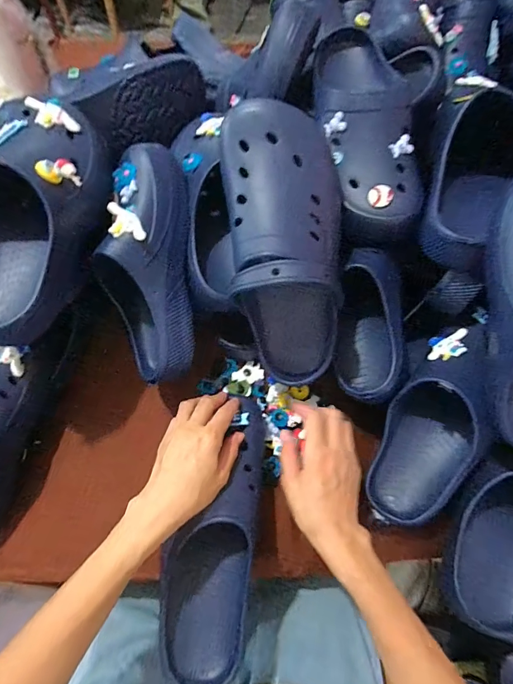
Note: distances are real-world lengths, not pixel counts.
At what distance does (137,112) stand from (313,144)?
0.282 meters

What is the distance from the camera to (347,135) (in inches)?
18.20

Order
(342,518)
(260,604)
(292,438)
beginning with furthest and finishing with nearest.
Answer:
(260,604)
(292,438)
(342,518)

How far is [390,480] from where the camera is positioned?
1.539 ft

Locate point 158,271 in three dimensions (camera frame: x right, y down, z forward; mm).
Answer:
(-112, -81, 451)

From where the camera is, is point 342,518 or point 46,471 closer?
point 342,518

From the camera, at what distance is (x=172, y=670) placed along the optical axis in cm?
38.7

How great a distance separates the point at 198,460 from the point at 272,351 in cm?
15.9

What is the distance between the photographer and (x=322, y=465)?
0.385 meters

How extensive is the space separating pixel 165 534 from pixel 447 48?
0.785m

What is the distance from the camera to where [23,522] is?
0.470 metres

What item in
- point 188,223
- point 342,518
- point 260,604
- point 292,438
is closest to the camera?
point 342,518

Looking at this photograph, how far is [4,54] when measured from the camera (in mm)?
635

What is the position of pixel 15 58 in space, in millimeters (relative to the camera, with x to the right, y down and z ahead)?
(-396, -465, 647)

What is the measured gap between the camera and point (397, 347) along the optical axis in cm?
45.8

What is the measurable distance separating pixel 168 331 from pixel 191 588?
0.918ft

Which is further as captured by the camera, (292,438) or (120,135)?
(120,135)

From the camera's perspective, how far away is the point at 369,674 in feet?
1.589

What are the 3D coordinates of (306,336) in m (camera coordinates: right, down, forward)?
(0.059, -0.006, 0.467)

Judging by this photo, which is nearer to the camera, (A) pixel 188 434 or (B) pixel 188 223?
(A) pixel 188 434

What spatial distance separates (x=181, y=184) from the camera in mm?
473

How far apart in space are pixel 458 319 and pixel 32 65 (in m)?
0.793

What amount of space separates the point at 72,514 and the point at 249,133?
1.659 feet
